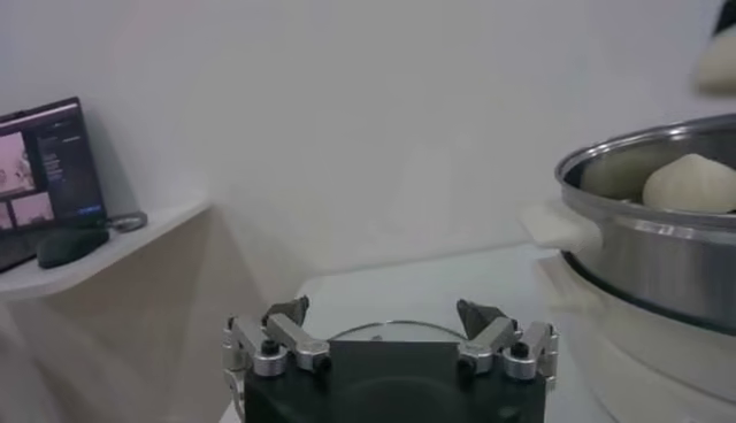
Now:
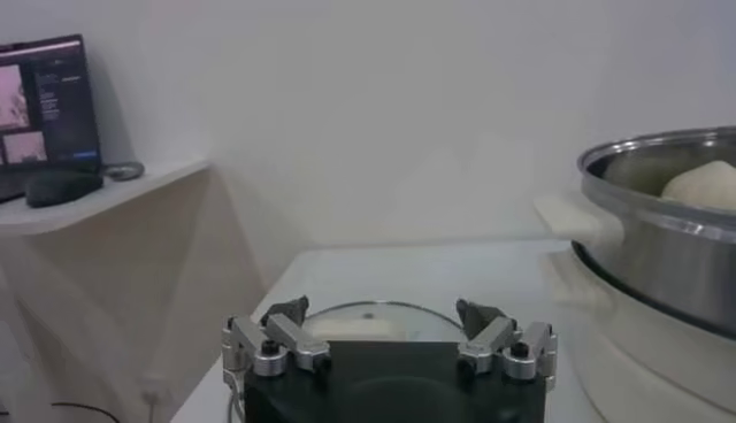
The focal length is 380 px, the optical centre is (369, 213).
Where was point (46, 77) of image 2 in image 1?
[47, 140]
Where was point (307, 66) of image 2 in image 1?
[294, 101]
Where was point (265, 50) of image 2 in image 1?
[252, 91]
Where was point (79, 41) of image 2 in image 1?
[76, 104]
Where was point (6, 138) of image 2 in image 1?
[13, 202]
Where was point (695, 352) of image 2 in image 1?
[683, 345]
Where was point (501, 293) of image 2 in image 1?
[506, 301]
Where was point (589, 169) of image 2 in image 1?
[565, 178]
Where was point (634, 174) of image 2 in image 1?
[613, 174]
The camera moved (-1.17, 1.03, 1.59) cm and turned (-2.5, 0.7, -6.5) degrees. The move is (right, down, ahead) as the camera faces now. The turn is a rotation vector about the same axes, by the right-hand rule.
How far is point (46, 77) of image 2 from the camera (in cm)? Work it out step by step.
Same point in image 1: (47, 140)
Lens distortion: small
Without the rotation = (47, 140) rotated by (2.5, -0.7, 6.5) degrees = (47, 85)
Shift in y = 85 - 77 = 8 px, too small to triangulate
Depth by eye ~ 76.3 cm
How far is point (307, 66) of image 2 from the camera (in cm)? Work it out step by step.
Same point in image 1: (294, 101)
Lens distortion: small
Without the rotation = (294, 101) rotated by (2.5, -0.7, 6.5) degrees = (302, 74)
Shift in y = 74 - 66 = 8 px, too small to triangulate
Depth by eye ~ 69.0 cm
